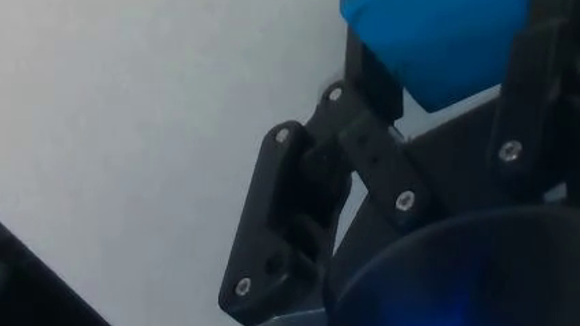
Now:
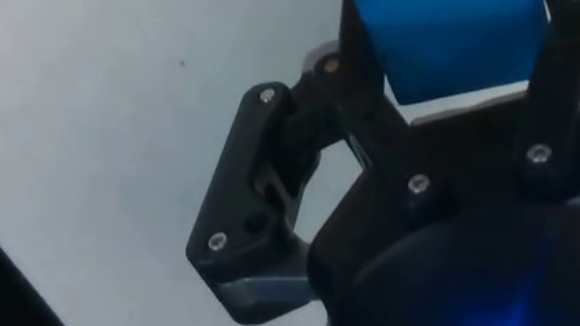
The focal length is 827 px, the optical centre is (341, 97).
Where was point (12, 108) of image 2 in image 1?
out of view
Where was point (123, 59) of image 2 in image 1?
out of view
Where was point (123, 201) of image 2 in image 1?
[46, 107]
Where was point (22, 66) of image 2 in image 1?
out of view
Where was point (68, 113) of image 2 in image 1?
out of view
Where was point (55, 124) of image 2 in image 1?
out of view
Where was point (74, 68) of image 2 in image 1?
out of view
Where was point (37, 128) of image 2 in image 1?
out of view
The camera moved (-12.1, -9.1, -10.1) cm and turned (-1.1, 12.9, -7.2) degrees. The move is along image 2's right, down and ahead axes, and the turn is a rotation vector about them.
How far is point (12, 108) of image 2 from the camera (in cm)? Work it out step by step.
In image 1: out of view, so can't triangulate
Estimated depth ≈ 46.0 cm
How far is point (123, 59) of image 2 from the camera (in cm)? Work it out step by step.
In image 1: out of view, so can't triangulate
Estimated depth ≈ 43.2 cm
